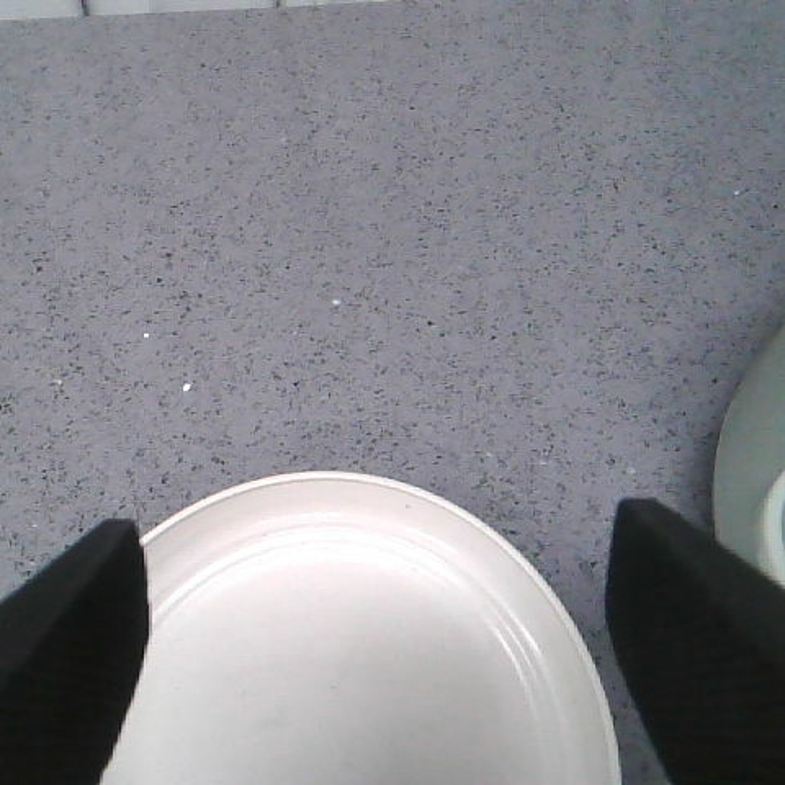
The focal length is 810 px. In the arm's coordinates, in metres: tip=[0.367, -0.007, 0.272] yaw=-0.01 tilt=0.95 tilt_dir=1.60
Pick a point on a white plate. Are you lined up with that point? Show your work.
White plate: at (350, 633)
Spot straight below the gripper: (383, 749)
Gap right in the image ≈ -0.012 m
Gap up in the image ≈ 0.040 m
Image right, in the arm's axes = (cos(yaw), sin(yaw)) = (cos(-0.01), sin(-0.01)) = (1.000, -0.010)
Image up, in the arm's axes = (-sin(yaw), cos(yaw)) = (0.010, 1.000)
Move = gap right * image right + gap up * image up = -0.012 * (1.000, -0.010) + 0.040 * (0.010, 1.000) = (-0.012, 0.040) m
New position = tip + move = (0.367, -0.007) + (-0.012, 0.040) = (0.355, 0.033) m
Distance to move = sqrt((-0.012)^2 + 0.040^2) = 0.042 m
Lined up (within 0.02 m)? 0.042 >= 0.02, so no
